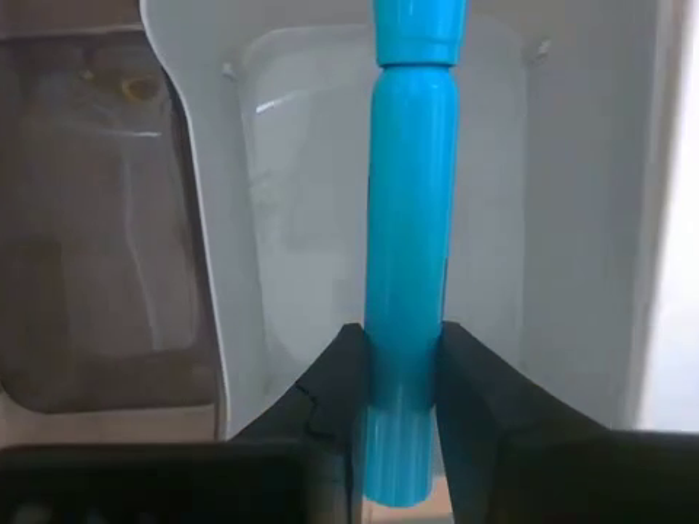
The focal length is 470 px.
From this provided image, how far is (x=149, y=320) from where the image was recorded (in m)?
0.227

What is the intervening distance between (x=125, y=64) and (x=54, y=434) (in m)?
0.186

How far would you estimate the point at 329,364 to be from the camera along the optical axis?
0.082m

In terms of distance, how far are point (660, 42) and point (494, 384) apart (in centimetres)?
11.0

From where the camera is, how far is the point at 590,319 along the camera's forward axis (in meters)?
0.166

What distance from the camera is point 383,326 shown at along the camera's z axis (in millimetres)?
98

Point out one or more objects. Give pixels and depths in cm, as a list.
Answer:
- white tray (574, 219): 17.4 cm

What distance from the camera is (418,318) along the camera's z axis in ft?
0.316

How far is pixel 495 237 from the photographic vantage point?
0.702 ft

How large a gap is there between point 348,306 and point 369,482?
121mm

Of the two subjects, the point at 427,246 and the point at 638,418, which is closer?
the point at 427,246

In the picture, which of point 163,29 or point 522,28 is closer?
point 163,29

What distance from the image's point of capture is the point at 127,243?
8.58 inches

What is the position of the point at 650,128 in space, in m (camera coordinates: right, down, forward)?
(0.084, -0.037, 0.130)

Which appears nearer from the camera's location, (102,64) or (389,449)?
(389,449)

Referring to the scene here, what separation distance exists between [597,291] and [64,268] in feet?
0.745

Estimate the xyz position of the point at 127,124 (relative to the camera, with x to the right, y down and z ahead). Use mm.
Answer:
(-97, -60, 206)

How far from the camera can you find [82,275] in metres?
0.221
